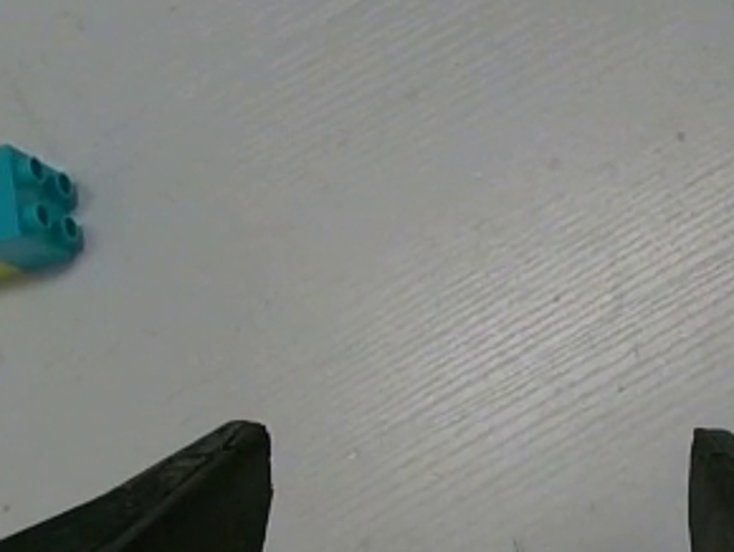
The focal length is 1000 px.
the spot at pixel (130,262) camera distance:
354 mm.
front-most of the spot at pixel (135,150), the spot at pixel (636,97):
The spot at pixel (636,97).
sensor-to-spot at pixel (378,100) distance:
341 mm.
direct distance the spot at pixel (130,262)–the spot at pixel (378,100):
101 mm.
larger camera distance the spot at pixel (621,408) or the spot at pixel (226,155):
The spot at pixel (226,155).
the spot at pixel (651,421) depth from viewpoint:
292 mm.
